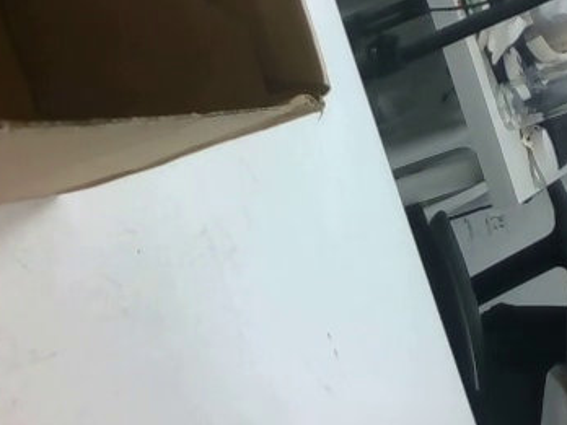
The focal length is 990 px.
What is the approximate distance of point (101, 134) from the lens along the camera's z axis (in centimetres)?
24.5

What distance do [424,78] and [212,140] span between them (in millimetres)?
2318

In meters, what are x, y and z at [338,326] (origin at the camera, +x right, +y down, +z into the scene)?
(0.034, 0.072, 0.620)

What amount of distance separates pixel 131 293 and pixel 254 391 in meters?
0.10

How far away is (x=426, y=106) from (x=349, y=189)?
1971mm

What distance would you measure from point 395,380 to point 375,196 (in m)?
0.15

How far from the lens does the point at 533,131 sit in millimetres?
1431

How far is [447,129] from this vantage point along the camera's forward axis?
261.1 centimetres

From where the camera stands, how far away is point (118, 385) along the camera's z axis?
0.41 m

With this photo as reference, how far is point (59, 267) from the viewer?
40.1 cm

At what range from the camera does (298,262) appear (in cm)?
59.7

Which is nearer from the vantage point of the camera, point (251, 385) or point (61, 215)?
point (61, 215)

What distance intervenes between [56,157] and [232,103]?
11.5 centimetres

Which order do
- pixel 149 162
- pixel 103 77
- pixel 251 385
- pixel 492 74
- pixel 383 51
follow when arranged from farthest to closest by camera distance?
pixel 492 74
pixel 383 51
pixel 251 385
pixel 103 77
pixel 149 162

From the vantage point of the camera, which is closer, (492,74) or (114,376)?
(114,376)

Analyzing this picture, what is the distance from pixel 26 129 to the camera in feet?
0.68

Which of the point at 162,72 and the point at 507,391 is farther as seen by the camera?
the point at 507,391

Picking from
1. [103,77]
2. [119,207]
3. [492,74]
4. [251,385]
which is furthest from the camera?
[492,74]

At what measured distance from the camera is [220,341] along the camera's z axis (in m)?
0.49

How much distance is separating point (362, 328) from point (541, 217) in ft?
6.96

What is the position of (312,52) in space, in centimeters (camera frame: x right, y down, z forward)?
(1.0, -5.8, 35.9)

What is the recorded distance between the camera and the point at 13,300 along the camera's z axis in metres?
0.37

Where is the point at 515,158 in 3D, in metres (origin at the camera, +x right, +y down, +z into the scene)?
(0.308, -0.071, 1.306)
